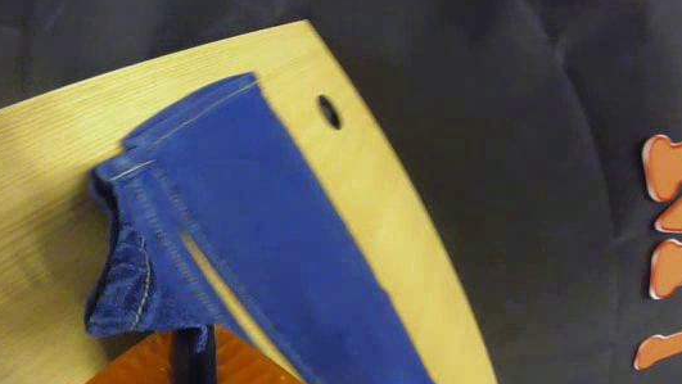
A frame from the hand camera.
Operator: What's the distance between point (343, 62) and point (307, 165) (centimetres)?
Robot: 29.2 centimetres
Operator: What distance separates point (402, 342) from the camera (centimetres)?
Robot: 54.3 centimetres
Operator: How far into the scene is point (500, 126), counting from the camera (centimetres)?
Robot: 64.4 centimetres
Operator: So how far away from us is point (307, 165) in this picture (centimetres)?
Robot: 47.2 centimetres
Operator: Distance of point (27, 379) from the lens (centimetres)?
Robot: 16.0 centimetres
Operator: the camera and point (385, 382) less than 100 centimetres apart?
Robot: yes
